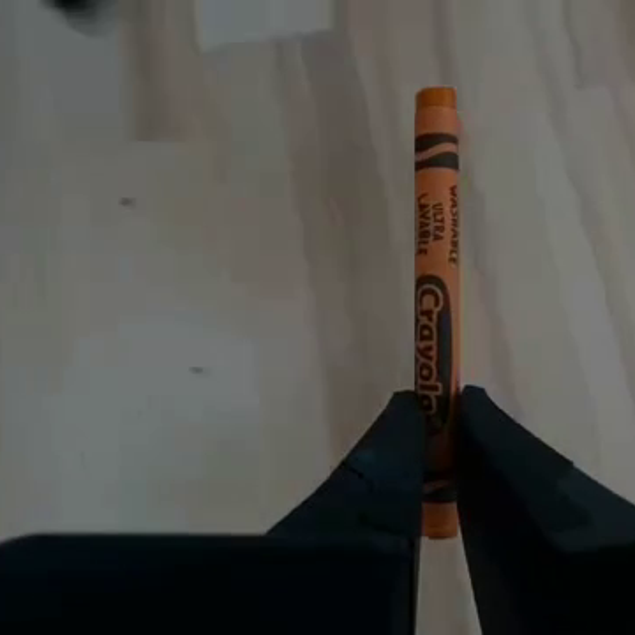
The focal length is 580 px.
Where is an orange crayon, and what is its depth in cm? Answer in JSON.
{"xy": [434, 247], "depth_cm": 10.3}
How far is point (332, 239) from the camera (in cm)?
16.7
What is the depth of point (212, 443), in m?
0.159
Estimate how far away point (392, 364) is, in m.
0.163
